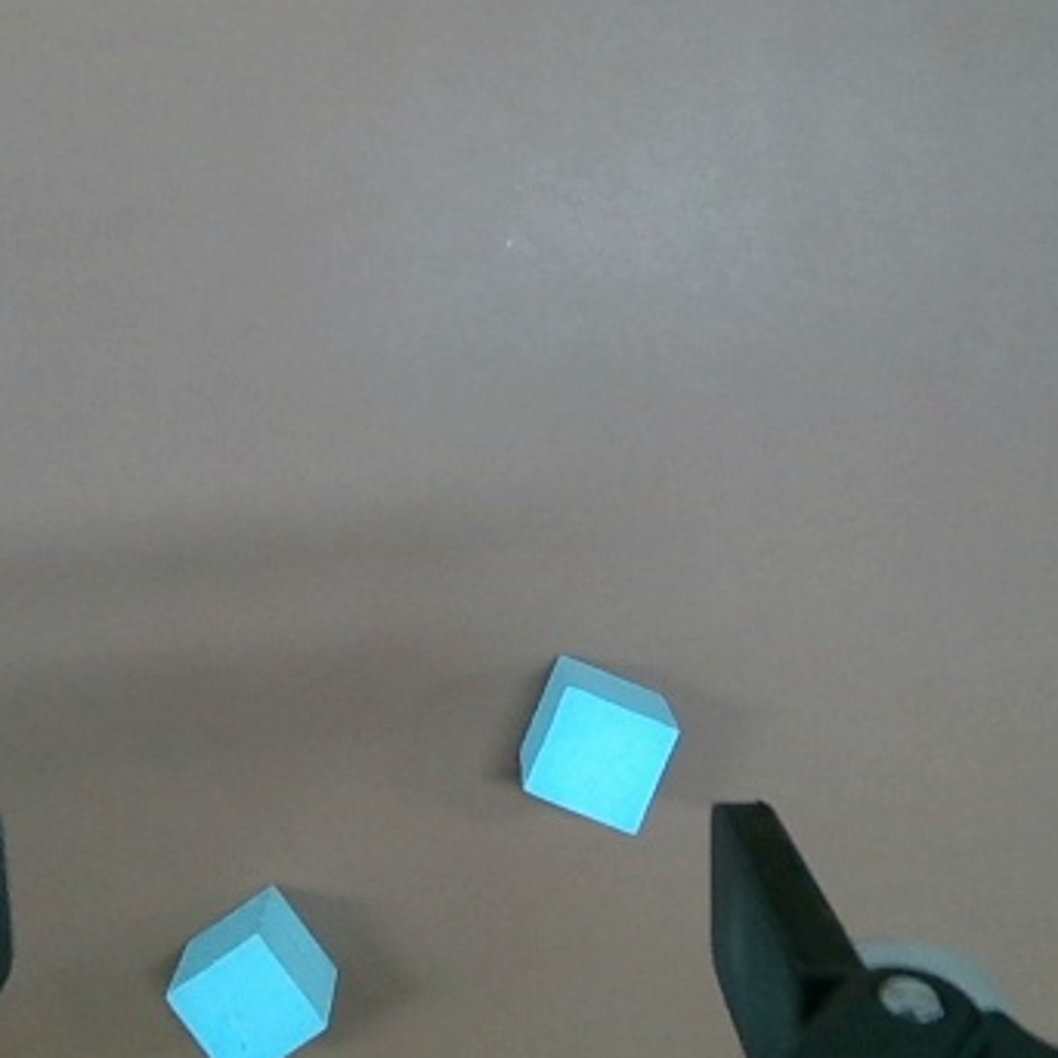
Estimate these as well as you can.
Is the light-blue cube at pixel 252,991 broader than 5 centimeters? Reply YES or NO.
YES
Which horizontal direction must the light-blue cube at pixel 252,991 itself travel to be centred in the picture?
right
